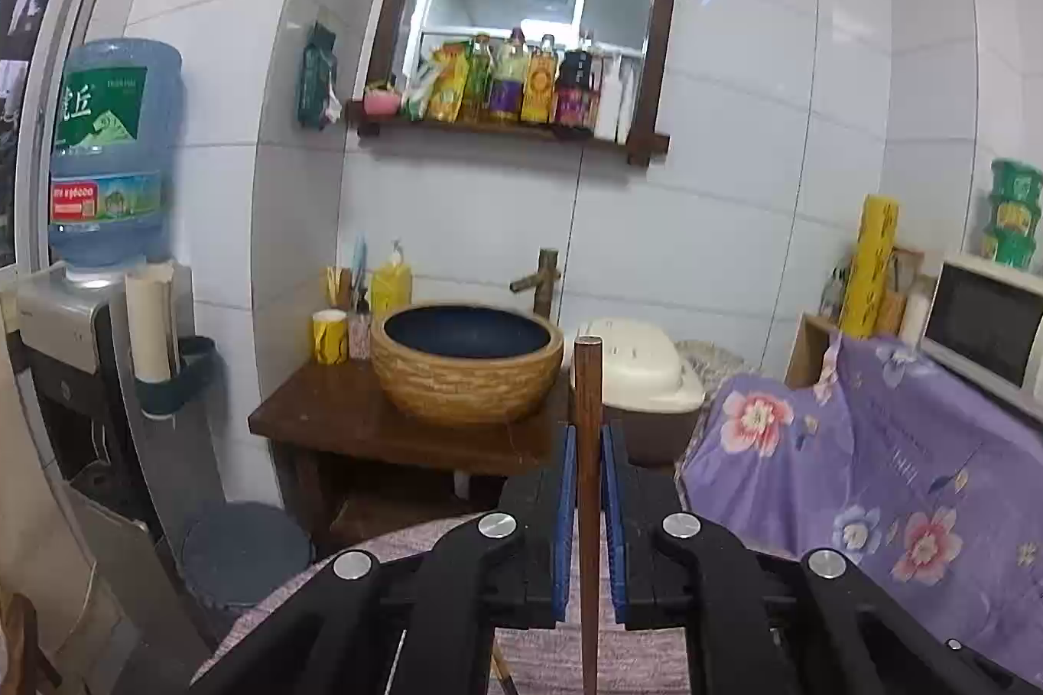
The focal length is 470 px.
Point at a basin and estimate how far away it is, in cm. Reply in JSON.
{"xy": [450, 363], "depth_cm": 73.3}
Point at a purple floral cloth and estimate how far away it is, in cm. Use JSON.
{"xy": [891, 463], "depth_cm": 80.1}
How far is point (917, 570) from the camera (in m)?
0.598
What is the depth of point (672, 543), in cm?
7.4
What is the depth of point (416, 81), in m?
0.913
